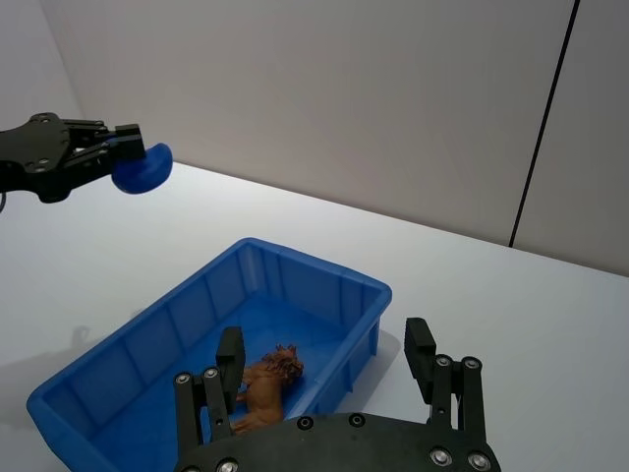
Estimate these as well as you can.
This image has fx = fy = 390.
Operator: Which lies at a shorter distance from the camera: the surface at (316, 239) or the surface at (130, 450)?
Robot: surface at (130, 450)
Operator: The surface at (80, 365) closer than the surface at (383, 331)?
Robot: yes
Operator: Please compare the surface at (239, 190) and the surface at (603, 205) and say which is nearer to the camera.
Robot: surface at (603, 205)
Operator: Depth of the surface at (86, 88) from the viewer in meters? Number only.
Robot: 0.849
